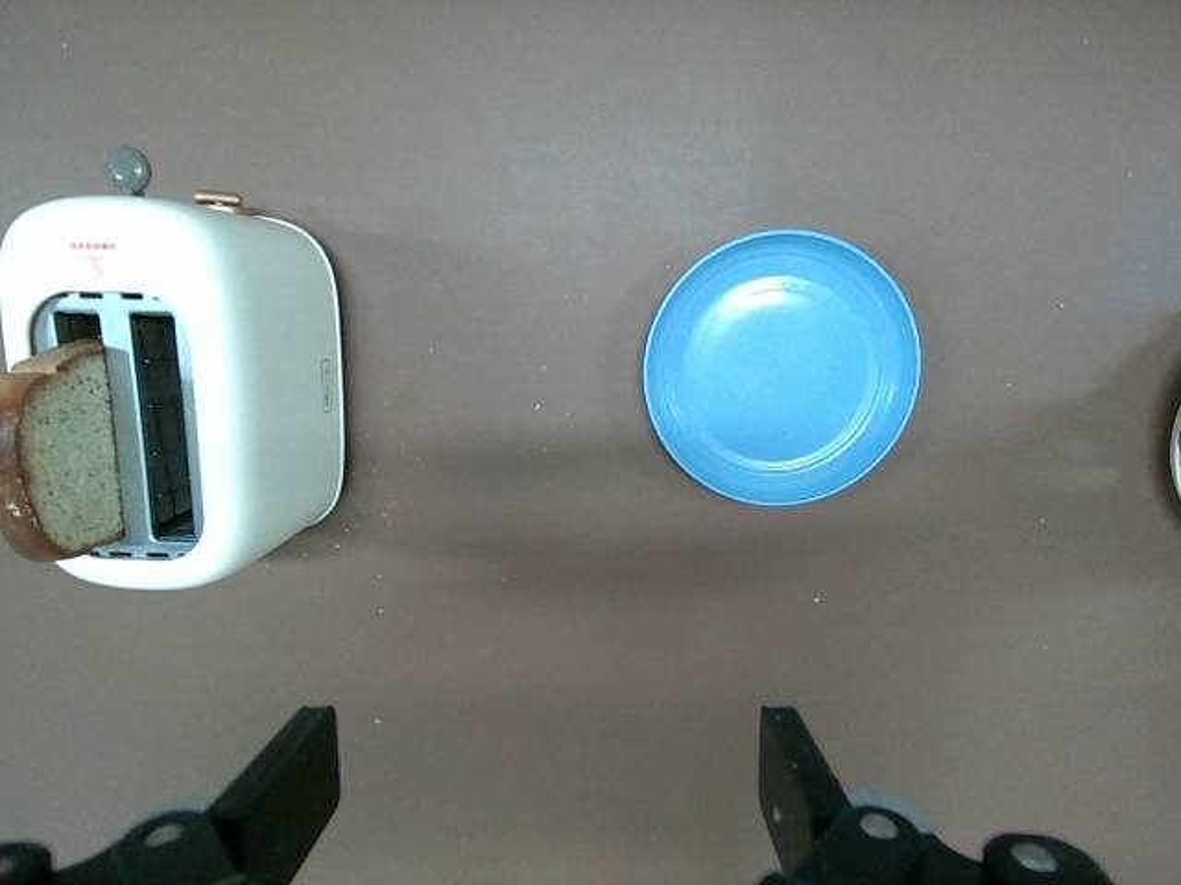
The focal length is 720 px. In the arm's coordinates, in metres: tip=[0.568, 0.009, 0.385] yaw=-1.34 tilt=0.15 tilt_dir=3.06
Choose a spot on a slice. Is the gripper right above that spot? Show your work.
Slice: pixel (59, 465)
Going straight down, the gripper lands at: (605, 415)
Error right in the image ≈ -0.268 m
Error up in the image ≈ 0.017 m, after correcting for the viewing angle (in raw pixels, the point is below the landing spot)
Image right, in the arm's axes = (cos(yaw), sin(yaw)) = (cos(-1.34), sin(-1.34)) = (0.229, -0.973)
Image up, in the arm's axes = (-sin(yaw), cos(yaw)) = (0.973, 0.229)
Move = error right · image right + error up · image up = -0.268 · (0.229, -0.973) + 0.017 · (0.973, 0.229) = (-0.045, 0.265) m
Target = tip + move = (0.568, 0.009) + (-0.045, 0.265) = (0.523, 0.274) m
Length of the move = √((-0.045)² + 0.265²) = 0.269 m
Lined up (within 0.02 m)? 0.269 ≥ 0.02, so no
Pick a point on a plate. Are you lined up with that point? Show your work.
Plate: pixel (781, 358)
Going straight down, the gripper lands at: (605, 415)
Error right in the image ≈ 0.132 m
Error up in the image ≈ 0.042 m
Image right, in the arm's axes = (cos(yaw), sin(yaw)) = (cos(-1.34), sin(-1.34)) = (0.229, -0.973)
Image up, in the arm's axes = (-sin(yaw), cos(yaw)) = (0.973, 0.229)
Move = error right · image right + error up · image up = 0.132 · (0.229, -0.973) + 0.042 · (0.973, 0.229) = (0.071, -0.119) m
Target = tip + move = (0.568, 0.009) + (0.071, -0.119) = (0.639, -0.110) m
Length of the move = √(0.071² + (-0.119)²) = 0.139 m
Lined up (within 0.02 m)? 0.139 ≥ 0.02, so no
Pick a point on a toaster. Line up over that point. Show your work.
Toaster: pixel (211, 303)
Going straight down, the gripper lands at: (605, 415)
Error right in the image ≈ -0.205 m
Error up in the image ≈ 0.094 m
Image right, in the arm's axes = (cos(yaw), sin(yaw)) = (cos(-1.34), sin(-1.34)) = (0.229, -0.973)
Image up, in the arm's axes = (-sin(yaw), cos(yaw)) = (0.973, 0.229)
Move = error right · image right + error up · image up = -0.205 · (0.229, -0.973) + 0.094 · (0.973, 0.229) = (0.045, 0.221) m
Target = tip + move = (0.568, 0.009) + (0.045, 0.221) = (0.613, 0.230) m
Length of the move = √(0.045² + 0.221²) = 0.226 m
Lined up before the move (within 0.02 m)? 0.226 ≥ 0.02, so no
